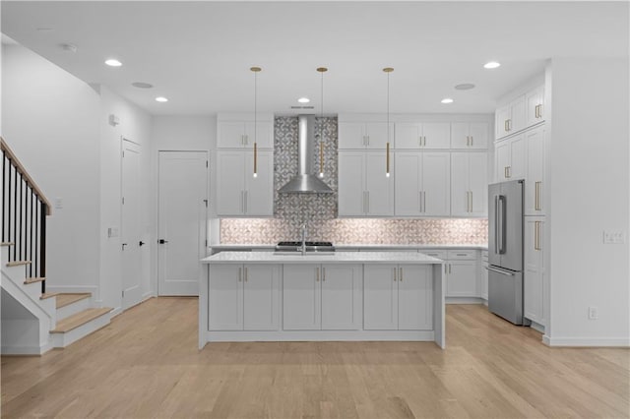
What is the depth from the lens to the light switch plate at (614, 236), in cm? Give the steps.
Edge pixels: (602, 237), (626, 237)
Actual size across the line of sight: about 24.4 cm
Size in the image = 626 - 602 = 24 px
Focal length: about 460 px
Depth = focal length * actual size / size in the image = 460 * 24.4 / 24 = 467.7 cm
